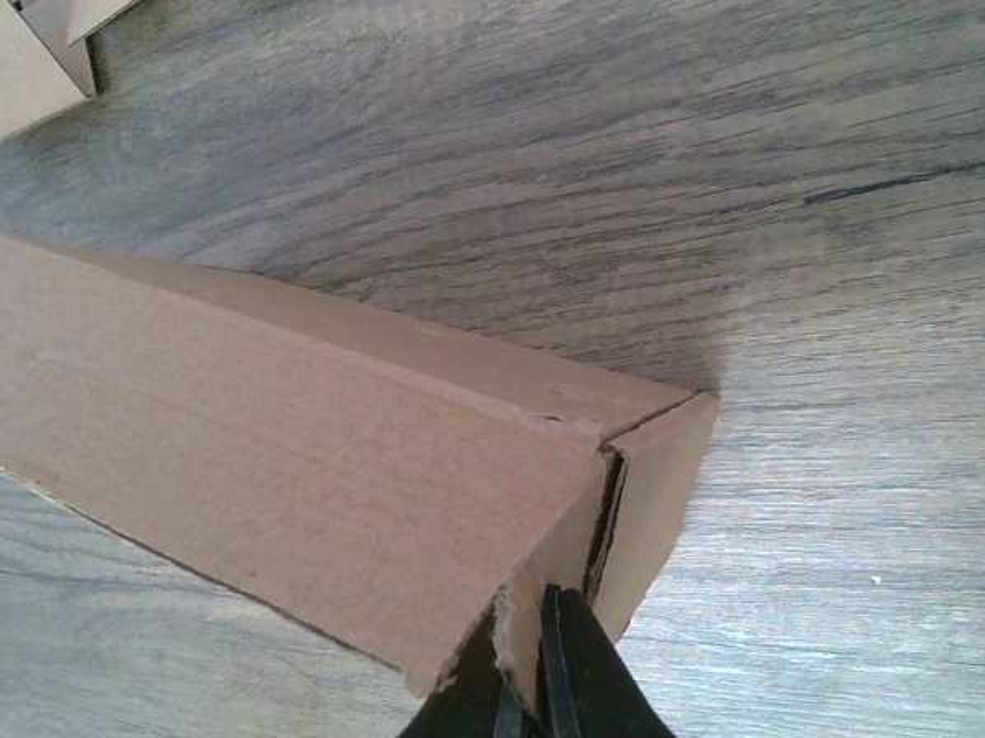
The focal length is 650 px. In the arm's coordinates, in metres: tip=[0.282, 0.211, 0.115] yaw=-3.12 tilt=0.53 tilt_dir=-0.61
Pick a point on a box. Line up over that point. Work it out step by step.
Box: pixel (389, 476)
Going straight down, the gripper lands at: (669, 487)
Gap right in the picture ≈ -0.015 m
Gap up in the picture ≈ 0.023 m
Picture right, in the arm's axes = (cos(yaw), sin(yaw)) = (cos(-3.12), sin(-3.12)) = (-1.000, -0.022)
Picture up, in the arm's axes = (-sin(yaw), cos(yaw)) = (0.022, -1.000)
Move = gap right × picture right + gap up × picture up = -0.015 × (-1.000, -0.022) + 0.023 × (0.022, -1.000) = (0.016, -0.023) m
Goal = tip + move = (0.282, 0.211) + (0.016, -0.023) = (0.298, 0.188) m
Distance to move = √(0.016² + (-0.023)²) = 0.028 m
Lined up before the move (within 0.02 m)? 0.028 ≥ 0.02, so no
